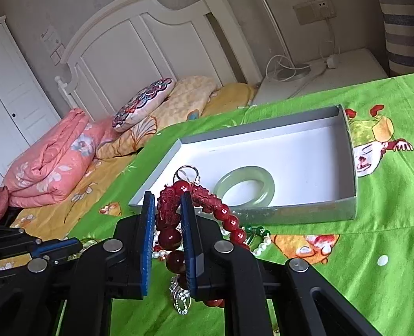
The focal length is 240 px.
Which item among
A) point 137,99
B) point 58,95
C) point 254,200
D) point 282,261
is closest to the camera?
point 282,261

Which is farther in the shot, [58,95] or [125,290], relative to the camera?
[58,95]

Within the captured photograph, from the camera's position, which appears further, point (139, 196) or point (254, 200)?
point (139, 196)

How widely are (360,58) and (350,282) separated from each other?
900 mm

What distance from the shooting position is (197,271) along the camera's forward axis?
7.1cm

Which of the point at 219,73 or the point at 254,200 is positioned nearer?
the point at 254,200

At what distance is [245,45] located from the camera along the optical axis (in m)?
0.959

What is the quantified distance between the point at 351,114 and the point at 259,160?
0.161m

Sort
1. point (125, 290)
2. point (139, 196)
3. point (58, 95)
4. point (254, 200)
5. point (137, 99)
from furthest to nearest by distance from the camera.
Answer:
point (58, 95) → point (137, 99) → point (139, 196) → point (254, 200) → point (125, 290)

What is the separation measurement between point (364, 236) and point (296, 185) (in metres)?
0.107

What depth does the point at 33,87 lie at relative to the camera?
1.784 m

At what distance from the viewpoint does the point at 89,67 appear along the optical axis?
139.7 cm

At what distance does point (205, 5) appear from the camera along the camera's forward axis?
889mm

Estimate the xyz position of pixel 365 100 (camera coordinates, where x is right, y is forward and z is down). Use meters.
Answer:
(0.260, 0.318, -0.096)

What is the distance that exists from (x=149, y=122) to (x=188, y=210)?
92.4 cm

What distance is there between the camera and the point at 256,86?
1024 mm

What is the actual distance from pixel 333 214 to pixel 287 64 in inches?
34.68

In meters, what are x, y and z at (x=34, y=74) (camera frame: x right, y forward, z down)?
(-1.642, 1.777, -0.887)

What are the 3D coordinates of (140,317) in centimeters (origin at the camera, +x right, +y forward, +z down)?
(-6.0, 20.8, 15.6)

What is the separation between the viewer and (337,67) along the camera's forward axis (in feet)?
2.480

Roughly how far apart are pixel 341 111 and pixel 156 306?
1.058 ft

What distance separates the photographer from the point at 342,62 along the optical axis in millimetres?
764

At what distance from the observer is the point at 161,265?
0.260 m
